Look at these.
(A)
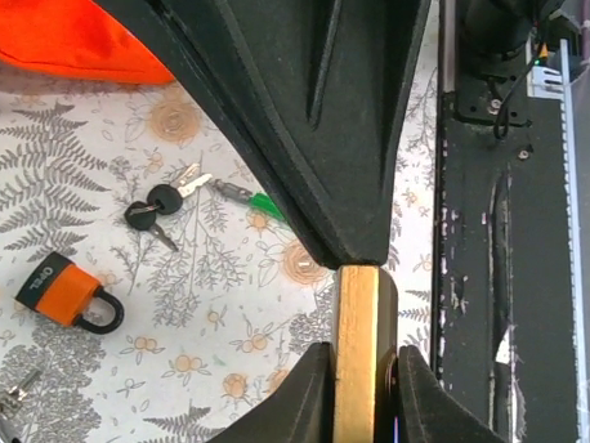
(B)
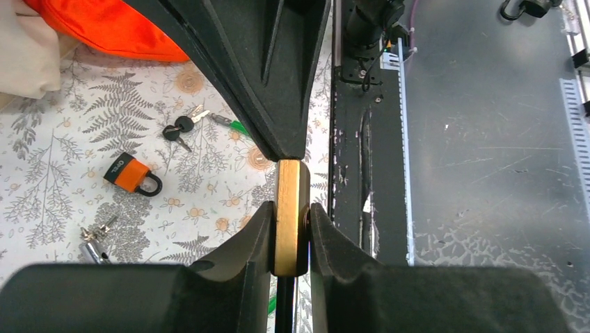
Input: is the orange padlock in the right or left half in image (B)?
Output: left
